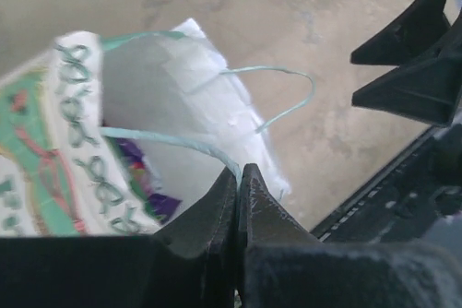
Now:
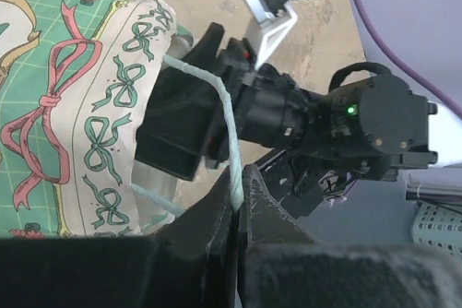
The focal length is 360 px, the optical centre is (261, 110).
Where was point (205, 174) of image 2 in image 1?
[308, 210]
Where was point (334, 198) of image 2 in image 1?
[451, 214]
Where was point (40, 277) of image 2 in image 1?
on the gripper
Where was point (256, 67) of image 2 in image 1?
moved
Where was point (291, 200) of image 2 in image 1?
[402, 223]
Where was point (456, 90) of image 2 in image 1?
out of view
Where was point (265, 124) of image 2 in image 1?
moved
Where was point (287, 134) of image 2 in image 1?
moved
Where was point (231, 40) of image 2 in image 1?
moved
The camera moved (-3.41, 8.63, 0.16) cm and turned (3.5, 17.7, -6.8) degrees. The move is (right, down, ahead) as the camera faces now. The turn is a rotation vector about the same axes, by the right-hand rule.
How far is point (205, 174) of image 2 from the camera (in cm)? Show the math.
In image 1: (308, 210)
Lens distortion: small
With the camera's turn undone = (308, 210) rotated by (-3.5, -17.7, 6.8) degrees = (182, 234)
Disparity in y = 234 - 174 = 60 px
Pixels from centre = 234 - 110 = 124 px
Depth = (focal length × move down - pixels from centre × move ahead) / disparity = (360 × 8.63 - 124 × 0.16) / 60 = (3106.8 - 19.84) / 60 = 3086.96 / 60 = 51.4 cm
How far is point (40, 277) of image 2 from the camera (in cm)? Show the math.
In image 1: it moves with the camera, so can't triangulate
Depth ≈ 3.1 cm
